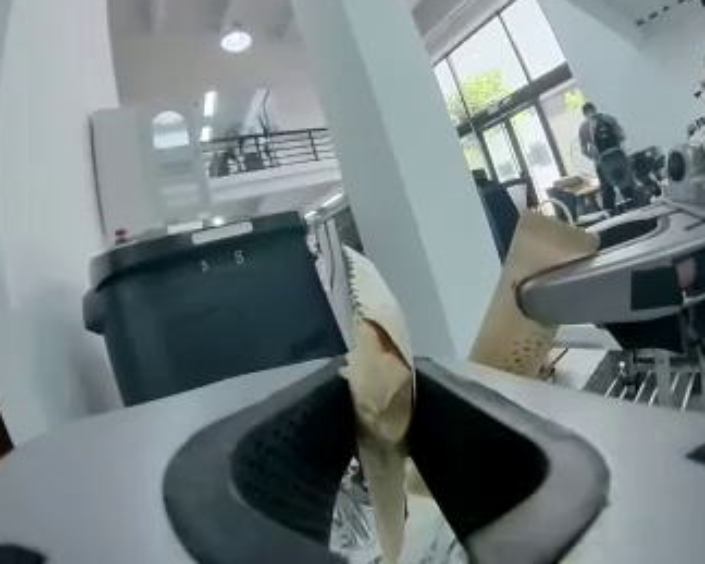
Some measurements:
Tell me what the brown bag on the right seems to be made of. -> Brown paper
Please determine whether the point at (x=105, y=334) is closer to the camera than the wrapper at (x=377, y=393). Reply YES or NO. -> NO
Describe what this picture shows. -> A gripper holds a crumpled, torn-edged piece of packaging in a bright indoor space with a dark lidded bin, a white pillar, a brown bag and a person in the background.
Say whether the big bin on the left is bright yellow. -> No, it's dark.
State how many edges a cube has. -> A cube has 12 edges.
